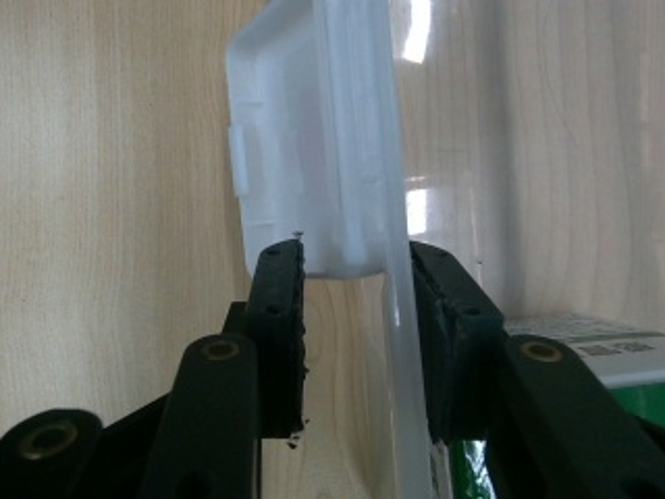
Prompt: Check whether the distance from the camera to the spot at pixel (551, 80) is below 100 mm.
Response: No.

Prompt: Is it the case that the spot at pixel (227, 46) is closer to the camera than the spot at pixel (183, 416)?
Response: No.

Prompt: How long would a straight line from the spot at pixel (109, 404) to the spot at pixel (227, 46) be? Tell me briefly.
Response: Straight line: 149 mm.

